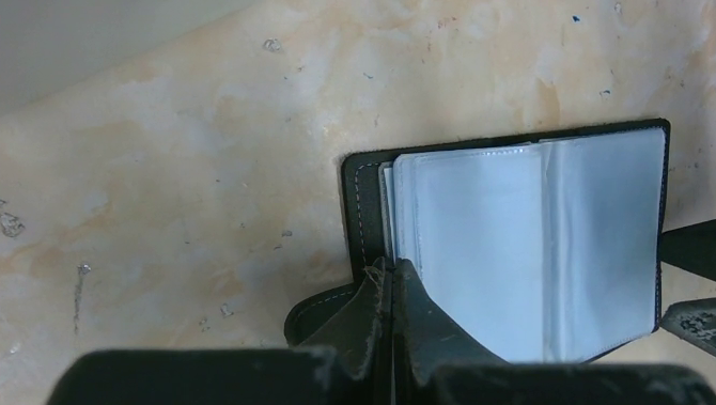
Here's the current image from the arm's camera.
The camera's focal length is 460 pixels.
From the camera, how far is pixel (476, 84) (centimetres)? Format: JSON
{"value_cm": 16.3}
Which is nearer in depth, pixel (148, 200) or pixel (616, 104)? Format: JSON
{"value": "pixel (148, 200)"}
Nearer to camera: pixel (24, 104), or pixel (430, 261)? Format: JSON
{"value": "pixel (24, 104)"}
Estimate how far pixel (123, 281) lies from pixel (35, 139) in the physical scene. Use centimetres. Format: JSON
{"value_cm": 4.1}
